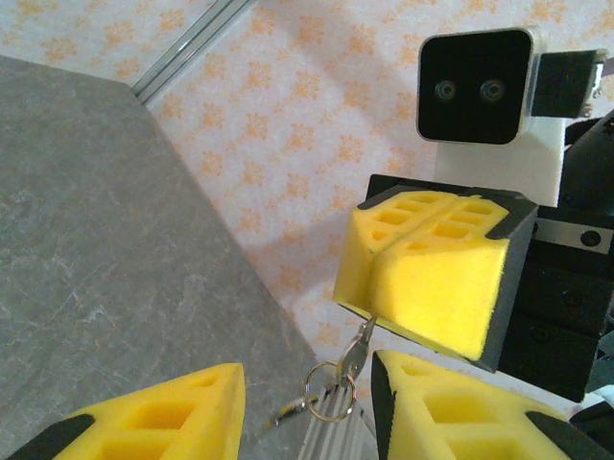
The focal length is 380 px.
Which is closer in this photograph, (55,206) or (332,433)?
(55,206)

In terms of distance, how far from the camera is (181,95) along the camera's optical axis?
766 mm

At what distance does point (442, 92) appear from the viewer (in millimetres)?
155

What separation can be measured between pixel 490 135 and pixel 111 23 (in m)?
0.637

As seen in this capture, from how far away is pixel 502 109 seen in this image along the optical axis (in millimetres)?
144

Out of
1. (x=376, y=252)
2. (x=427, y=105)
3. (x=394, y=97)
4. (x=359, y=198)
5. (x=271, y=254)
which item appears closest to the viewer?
(x=376, y=252)

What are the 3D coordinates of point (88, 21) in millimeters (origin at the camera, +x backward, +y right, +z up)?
(-551, -315, 309)

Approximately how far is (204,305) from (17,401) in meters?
0.275

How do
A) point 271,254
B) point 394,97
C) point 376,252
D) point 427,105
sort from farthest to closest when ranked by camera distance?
point 271,254 → point 394,97 → point 427,105 → point 376,252

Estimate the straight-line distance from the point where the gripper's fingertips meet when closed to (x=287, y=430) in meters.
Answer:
0.542

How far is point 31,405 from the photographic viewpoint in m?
0.318

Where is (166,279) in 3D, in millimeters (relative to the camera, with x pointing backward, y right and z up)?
(-532, -192, -69)

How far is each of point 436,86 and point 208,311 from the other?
19.38 inches

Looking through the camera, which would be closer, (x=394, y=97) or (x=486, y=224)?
(x=486, y=224)

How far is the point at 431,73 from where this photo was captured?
0.508 feet

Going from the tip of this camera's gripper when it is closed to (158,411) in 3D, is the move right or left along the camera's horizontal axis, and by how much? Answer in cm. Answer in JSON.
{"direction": "left", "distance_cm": 2.9}

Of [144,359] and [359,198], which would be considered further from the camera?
[359,198]

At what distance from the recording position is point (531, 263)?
5.69 inches

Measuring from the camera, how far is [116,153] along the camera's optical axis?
23.36 inches

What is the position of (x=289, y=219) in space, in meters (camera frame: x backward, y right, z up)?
(-0.754, -0.026, 0.022)

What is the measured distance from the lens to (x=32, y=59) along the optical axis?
1.800 ft

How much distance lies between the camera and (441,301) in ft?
0.319

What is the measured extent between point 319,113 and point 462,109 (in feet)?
1.871

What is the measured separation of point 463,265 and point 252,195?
2.258 ft

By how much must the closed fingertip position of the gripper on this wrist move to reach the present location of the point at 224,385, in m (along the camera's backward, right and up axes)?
(0.018, -0.017, 0.004)

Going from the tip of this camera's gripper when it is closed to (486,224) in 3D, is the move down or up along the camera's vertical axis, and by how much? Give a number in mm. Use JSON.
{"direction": "up", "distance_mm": 37}

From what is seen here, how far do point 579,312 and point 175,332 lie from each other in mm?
460
